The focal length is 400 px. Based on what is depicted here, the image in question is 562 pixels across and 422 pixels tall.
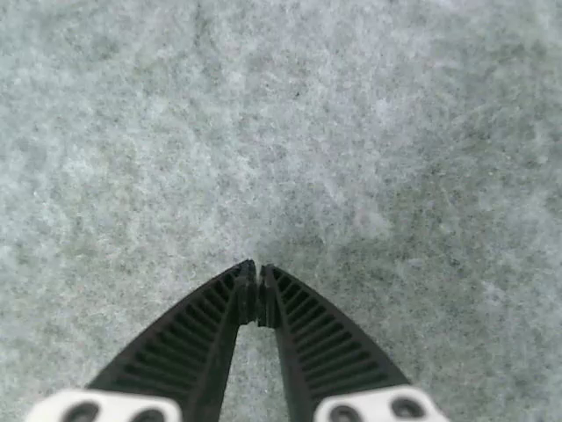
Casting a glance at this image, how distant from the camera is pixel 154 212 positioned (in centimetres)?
14.1

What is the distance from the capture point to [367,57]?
5.50 inches

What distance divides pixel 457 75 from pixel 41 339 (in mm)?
171

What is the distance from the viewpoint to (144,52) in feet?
0.47

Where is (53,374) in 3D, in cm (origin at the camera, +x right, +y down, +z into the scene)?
(-7.8, 5.8, 13.9)

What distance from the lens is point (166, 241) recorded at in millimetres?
140

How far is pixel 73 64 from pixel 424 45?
0.12 metres

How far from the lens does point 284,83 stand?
14.1 centimetres

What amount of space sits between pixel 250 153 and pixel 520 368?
0.377 feet

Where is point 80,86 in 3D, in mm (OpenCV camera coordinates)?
(-71, -43, 145)

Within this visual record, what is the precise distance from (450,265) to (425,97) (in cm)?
5.8

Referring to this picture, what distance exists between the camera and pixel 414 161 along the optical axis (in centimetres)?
13.7

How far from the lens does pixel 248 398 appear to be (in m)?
0.14

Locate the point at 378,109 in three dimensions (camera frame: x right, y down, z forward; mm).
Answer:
(36, -34, 139)

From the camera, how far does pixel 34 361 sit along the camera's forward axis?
140 mm

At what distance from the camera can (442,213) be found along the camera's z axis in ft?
0.45

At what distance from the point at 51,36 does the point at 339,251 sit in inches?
5.05

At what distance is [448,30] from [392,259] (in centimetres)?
8.2
